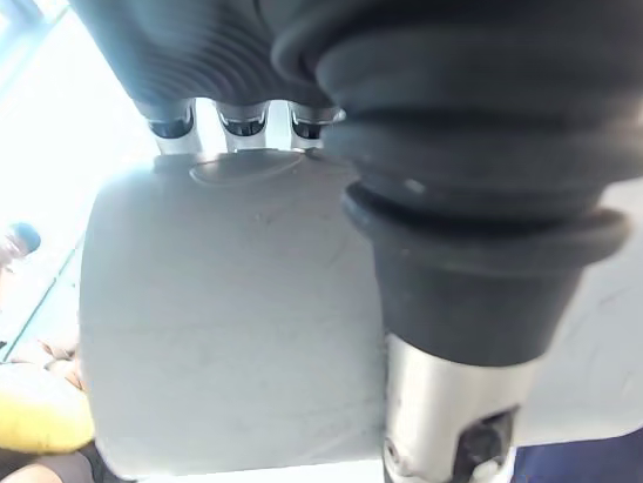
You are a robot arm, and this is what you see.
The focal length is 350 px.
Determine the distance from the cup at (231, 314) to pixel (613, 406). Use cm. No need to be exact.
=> ~10 cm
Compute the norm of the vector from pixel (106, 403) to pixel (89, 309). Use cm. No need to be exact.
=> ~2 cm
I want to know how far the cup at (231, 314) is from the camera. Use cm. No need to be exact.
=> ~8 cm
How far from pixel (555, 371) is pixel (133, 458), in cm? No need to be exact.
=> ~11 cm
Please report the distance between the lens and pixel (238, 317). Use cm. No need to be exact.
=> ~8 cm
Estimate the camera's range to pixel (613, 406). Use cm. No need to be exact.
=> ~9 cm
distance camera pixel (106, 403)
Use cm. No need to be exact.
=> ~8 cm
